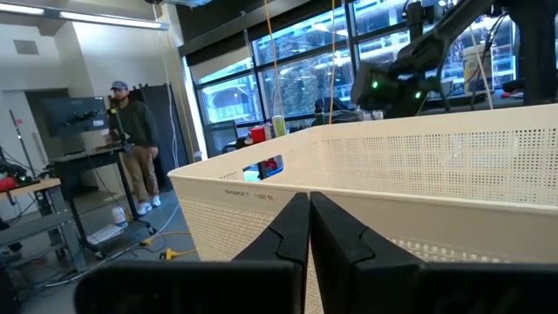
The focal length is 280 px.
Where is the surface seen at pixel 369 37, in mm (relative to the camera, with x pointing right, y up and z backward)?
(1066, 1481, -3405)

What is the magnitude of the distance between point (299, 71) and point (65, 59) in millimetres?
3352

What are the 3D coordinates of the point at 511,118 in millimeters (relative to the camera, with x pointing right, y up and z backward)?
(277, 50, -336)

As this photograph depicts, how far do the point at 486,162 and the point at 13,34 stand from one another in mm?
5294

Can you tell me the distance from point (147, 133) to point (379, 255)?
3.875 m

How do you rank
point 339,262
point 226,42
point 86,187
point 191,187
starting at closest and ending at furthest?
point 339,262 → point 191,187 → point 86,187 → point 226,42

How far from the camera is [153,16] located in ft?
14.224

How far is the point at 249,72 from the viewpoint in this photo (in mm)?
4312

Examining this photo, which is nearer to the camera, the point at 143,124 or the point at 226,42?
the point at 143,124

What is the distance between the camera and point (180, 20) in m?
4.566

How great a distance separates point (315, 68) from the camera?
3.802 metres

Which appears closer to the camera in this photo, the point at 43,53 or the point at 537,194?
the point at 537,194

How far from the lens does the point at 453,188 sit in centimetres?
38.5

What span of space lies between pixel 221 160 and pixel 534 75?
25.60 inches

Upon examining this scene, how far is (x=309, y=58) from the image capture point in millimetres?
3811

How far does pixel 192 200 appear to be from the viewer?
0.893ft

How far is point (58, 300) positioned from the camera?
6.767 feet

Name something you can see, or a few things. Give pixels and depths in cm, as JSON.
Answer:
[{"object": "bin wall", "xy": [418, 165], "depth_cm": 40.9}]
